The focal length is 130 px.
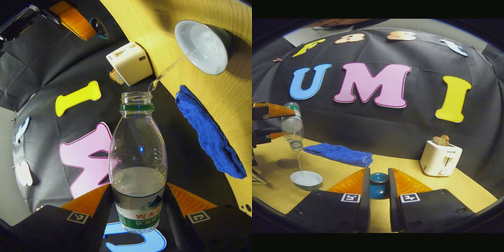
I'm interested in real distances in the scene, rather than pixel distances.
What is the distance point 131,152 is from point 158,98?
47.7 cm

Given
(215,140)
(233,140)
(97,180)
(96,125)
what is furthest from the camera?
(96,125)

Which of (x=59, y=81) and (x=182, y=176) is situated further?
(x=59, y=81)

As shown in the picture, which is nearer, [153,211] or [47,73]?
[153,211]

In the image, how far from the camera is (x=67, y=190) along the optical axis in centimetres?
47.1

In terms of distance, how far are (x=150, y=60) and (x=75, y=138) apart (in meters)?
0.52

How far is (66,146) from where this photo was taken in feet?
1.81

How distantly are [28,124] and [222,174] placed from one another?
1162mm

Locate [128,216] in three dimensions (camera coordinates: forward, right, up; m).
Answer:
(0.100, -0.001, -0.106)

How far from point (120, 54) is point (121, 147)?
0.49m

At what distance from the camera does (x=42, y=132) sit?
650 millimetres

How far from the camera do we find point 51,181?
51.5 cm

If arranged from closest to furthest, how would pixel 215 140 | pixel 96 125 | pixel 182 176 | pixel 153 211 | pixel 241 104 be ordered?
pixel 153 211
pixel 241 104
pixel 215 140
pixel 182 176
pixel 96 125

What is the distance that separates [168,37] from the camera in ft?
0.66

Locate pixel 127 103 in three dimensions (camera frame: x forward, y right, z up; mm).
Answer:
(101, 1, 21)

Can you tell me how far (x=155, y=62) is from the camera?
428 mm

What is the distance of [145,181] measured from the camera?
0.09 m

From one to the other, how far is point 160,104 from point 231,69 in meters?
0.41

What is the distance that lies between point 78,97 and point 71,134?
232 millimetres

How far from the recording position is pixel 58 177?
510 millimetres

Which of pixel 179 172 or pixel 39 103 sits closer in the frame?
pixel 179 172

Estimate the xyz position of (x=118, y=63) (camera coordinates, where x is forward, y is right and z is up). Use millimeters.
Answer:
(453, -37, 285)

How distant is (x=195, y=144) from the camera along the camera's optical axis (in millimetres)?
414
